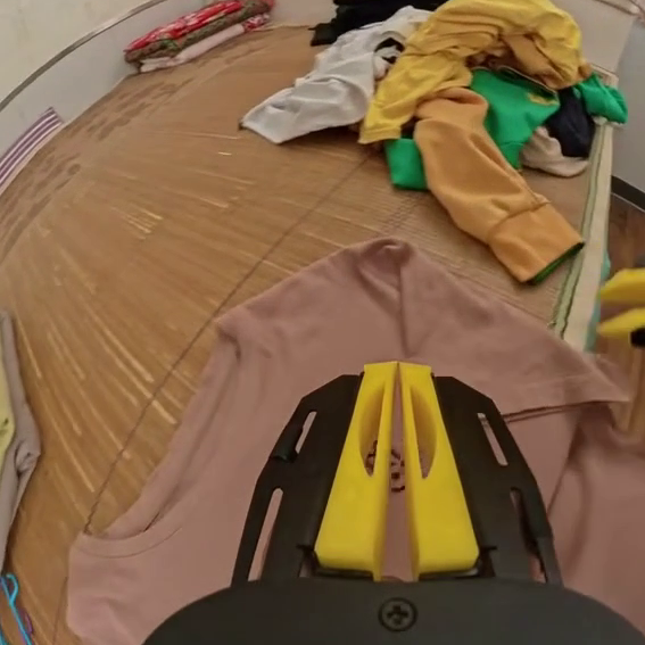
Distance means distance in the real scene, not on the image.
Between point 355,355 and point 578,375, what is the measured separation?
166 millimetres

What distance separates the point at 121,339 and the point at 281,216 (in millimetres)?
211

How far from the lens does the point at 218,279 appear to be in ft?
1.039

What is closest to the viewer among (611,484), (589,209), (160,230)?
(611,484)

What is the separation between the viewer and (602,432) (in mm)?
158

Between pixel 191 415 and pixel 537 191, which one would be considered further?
pixel 537 191

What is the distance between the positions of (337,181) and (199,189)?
197 millimetres

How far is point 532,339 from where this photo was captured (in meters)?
0.206

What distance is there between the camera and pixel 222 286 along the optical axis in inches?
12.23

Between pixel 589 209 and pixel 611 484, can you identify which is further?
pixel 589 209

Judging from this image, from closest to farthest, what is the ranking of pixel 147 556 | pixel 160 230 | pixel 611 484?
1. pixel 611 484
2. pixel 147 556
3. pixel 160 230

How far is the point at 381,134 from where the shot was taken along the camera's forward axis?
33.5 centimetres

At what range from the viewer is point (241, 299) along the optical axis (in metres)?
0.295

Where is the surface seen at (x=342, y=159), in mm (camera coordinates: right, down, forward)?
(17, -207, 387)

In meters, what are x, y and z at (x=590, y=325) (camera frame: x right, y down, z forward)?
(0.225, -0.004, 0.208)

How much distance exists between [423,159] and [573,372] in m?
0.256

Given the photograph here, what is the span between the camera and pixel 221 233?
355 mm

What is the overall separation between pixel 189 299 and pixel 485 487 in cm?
30.8

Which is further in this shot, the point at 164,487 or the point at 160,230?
the point at 160,230

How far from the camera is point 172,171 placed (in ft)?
1.577

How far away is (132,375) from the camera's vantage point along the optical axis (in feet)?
0.924

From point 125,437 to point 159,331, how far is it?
102 mm

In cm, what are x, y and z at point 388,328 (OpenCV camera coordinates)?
(5.0, 0.4, 24.5)
